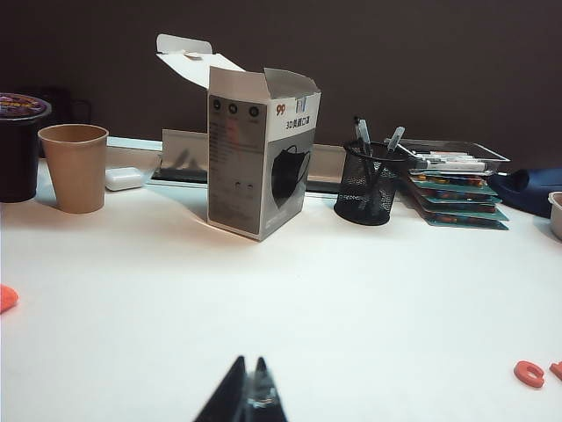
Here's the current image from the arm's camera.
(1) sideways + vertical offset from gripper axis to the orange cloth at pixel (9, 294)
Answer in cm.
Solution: left by 22.5 cm / down by 14.2 cm
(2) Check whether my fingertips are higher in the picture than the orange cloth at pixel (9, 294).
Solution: no
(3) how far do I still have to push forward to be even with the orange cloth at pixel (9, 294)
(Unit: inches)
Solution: 7.5 in
